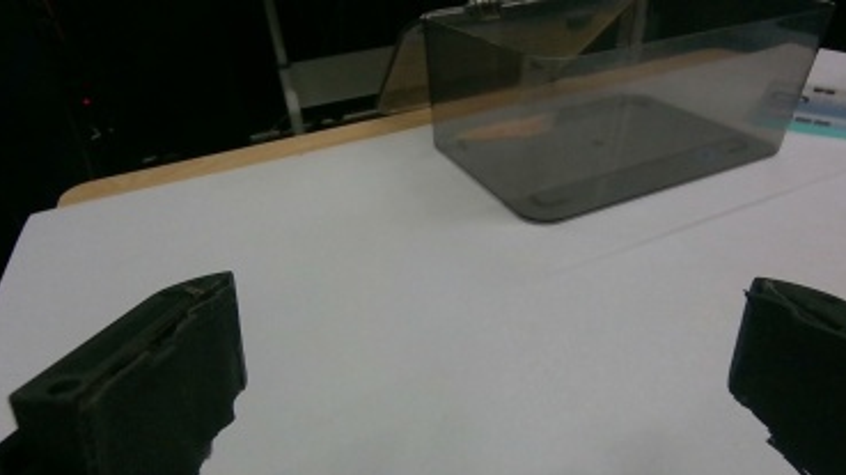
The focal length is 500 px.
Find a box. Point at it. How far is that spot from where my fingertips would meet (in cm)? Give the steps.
Where the fingertips would meet: pixel (482, 309), depth ≈ 11.4 cm
Box: pixel (606, 97), depth ≈ 27.2 cm
Forward = object depth − fingertip depth = 27.2 − 11.4 = 15.8 cm
Right of the fingertips ≈ 8.1 cm
Down from the fingertips ≈ -10.5 cm
Total distance = √(forward² + right² + down²) = √(15.8² + 8.1² + (-10.5)²) = 20.6 cm
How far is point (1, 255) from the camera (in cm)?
115.6
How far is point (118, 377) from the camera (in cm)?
5.9
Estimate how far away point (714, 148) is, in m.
0.332
